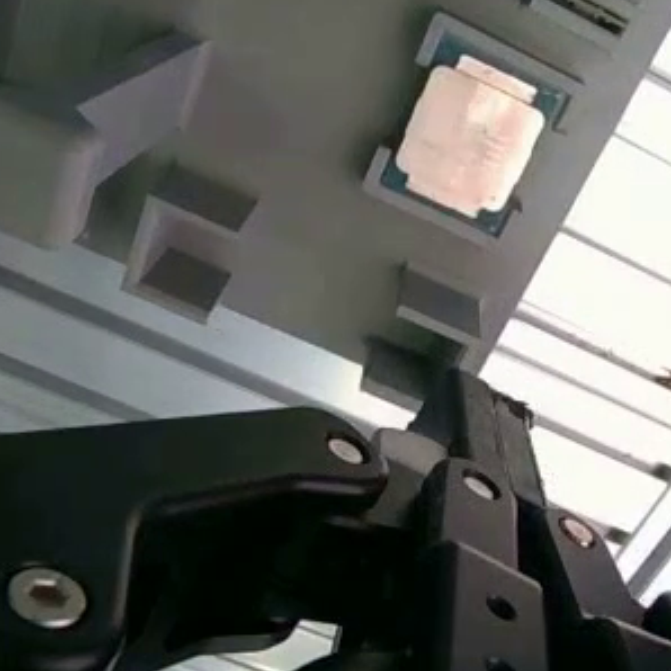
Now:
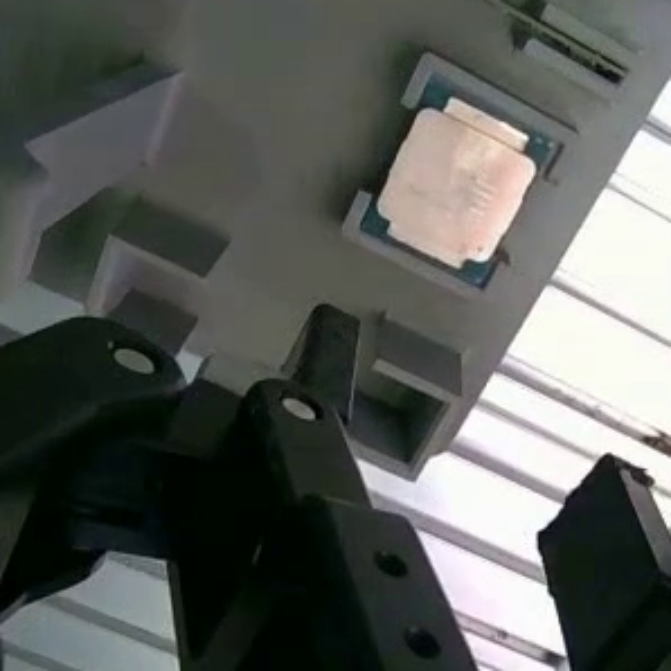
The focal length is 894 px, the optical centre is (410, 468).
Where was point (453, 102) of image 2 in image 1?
[465, 59]
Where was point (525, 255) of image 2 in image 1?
[537, 203]
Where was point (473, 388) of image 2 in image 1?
[491, 333]
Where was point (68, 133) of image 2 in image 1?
[112, 98]
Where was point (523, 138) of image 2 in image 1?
[531, 91]
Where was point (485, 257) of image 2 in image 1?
[498, 207]
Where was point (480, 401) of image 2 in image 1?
[498, 346]
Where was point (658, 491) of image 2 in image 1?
[670, 430]
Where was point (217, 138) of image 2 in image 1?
[244, 102]
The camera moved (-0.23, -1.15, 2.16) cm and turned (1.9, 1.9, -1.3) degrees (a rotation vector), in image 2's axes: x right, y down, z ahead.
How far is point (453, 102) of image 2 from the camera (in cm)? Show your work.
Same point in image 1: (465, 59)
Lens distortion: small
With the camera's turn undone = (465, 59) rotated by (-1.9, -1.9, 1.3) degrees = (443, 96)
Disparity in x = 443 - 453 = -10 px
Pixels from centre = 443 - 410 = 33 px
Depth = (focal length * move right - pixels from centre * move ahead) / disparity = (894 * (-0.23) - 33 * 2.16) / (-10) = (-205.62 - 71.28) / (-10) = -276.9 / (-10) = 27.7 cm
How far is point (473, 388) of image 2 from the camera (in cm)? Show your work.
Same point in image 1: (491, 333)
Lens distortion: small
With the camera's turn undone = (491, 333) rotated by (-1.9, -1.9, 1.3) degrees = (464, 365)
Disparity in y = 365 - 388 = -23 px
Pixels from centre = 365 - 468 = -103 px
Depth = (focal length * move down - pixels from centre * move ahead) / disparity = (894 * (-1.15) - (-103) * 2.16) / (-23) = (-1028.1 - (-222.48)) / (-23) = -805.62 / (-23) = 35.0 cm
